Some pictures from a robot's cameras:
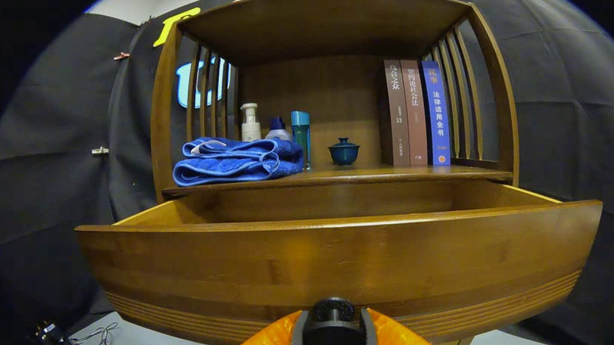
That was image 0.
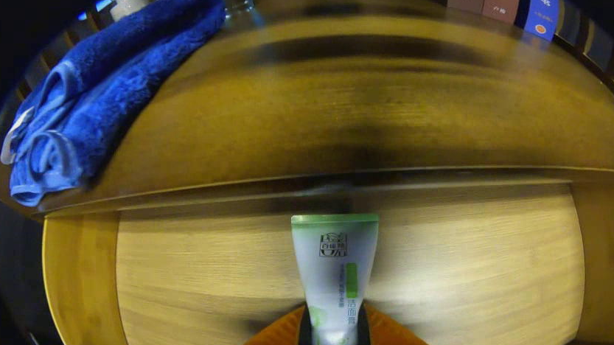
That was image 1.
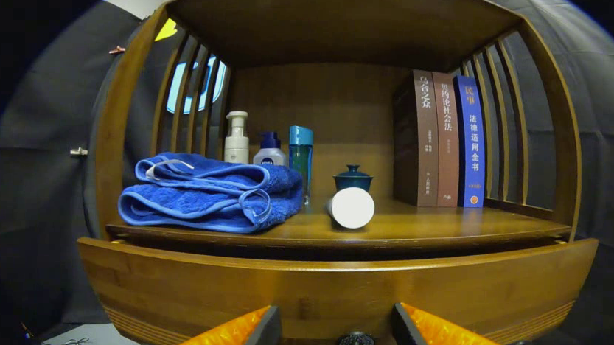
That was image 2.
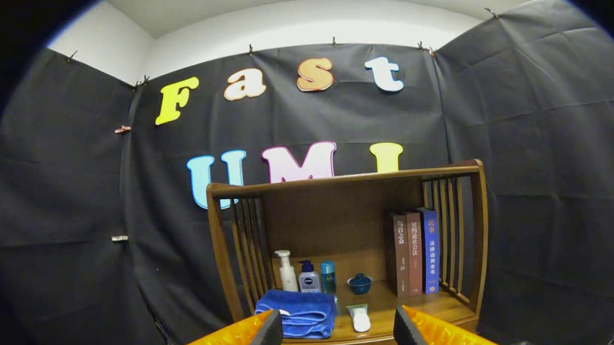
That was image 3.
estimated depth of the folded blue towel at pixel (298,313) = 44.4 centimeters.
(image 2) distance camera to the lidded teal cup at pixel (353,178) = 40.2 centimeters.
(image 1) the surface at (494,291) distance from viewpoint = 9.1 centimeters.
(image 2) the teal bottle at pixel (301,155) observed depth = 39.0 centimeters.
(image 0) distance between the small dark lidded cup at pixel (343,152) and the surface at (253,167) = 25.5 centimeters.
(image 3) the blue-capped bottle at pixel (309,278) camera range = 63.2 centimeters.
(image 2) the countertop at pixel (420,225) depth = 20.9 centimeters.
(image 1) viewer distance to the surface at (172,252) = 12.7 centimeters.
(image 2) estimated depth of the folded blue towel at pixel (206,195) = 20.1 centimeters.
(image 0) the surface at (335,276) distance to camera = 13.1 centimeters.
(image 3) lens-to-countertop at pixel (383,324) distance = 42.2 centimeters.
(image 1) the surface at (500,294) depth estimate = 9.0 centimeters.
